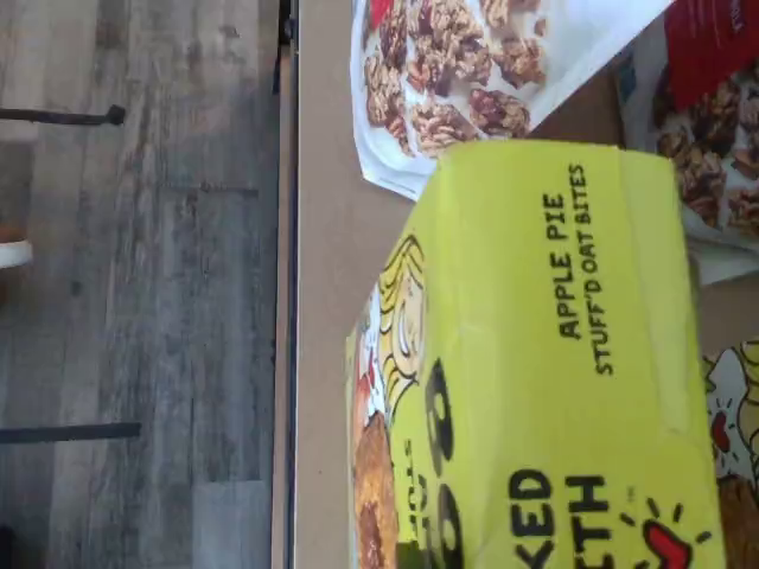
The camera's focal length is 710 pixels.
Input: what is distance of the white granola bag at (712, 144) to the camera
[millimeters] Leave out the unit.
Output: 272
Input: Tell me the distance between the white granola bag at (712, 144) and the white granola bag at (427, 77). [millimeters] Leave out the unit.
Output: 115
